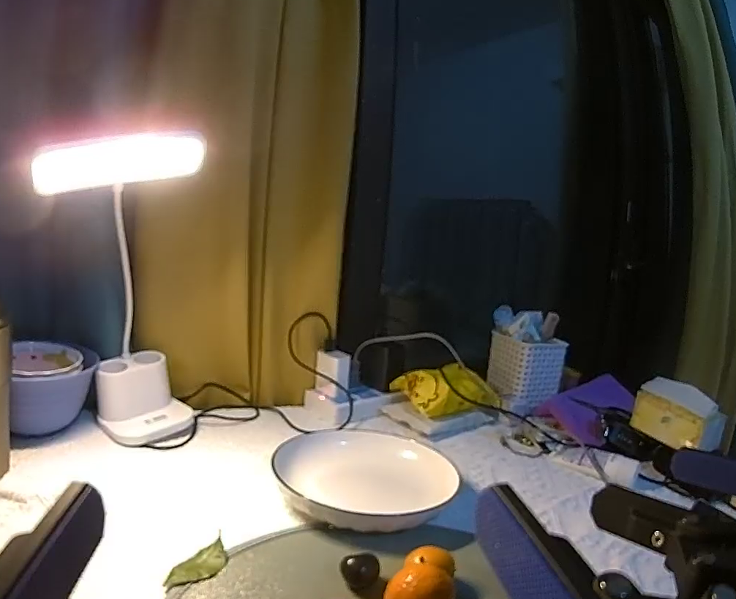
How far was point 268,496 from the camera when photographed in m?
0.370

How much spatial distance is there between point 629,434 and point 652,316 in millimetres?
639

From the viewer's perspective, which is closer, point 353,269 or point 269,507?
point 269,507

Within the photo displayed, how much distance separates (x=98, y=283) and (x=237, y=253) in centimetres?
16.8

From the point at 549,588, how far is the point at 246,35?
1.768 ft

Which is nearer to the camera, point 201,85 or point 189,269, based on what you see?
point 201,85

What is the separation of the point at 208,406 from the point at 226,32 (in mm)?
476

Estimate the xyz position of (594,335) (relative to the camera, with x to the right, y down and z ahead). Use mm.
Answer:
(640, 79, 1144)

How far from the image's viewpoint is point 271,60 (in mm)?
490

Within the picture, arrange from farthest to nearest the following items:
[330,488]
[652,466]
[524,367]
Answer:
[524,367]
[652,466]
[330,488]

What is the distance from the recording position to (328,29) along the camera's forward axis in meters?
0.496

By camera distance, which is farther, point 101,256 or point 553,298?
point 553,298

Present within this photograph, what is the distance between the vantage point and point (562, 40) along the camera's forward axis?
1.021 m

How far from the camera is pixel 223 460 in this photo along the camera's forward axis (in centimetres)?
42.7

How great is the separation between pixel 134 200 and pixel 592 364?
3.853 ft

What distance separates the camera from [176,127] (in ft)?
1.476

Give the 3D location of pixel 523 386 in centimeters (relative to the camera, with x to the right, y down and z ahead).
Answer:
(23.9, 12.3, 64.4)

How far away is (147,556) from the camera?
0.252 metres

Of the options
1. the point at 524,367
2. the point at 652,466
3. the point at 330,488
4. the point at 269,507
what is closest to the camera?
the point at 269,507

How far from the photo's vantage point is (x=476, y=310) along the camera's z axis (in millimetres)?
882

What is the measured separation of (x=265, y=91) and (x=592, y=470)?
596 mm

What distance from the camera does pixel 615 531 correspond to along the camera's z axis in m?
0.140

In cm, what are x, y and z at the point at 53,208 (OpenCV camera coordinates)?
(-37.3, -12.7, 44.3)
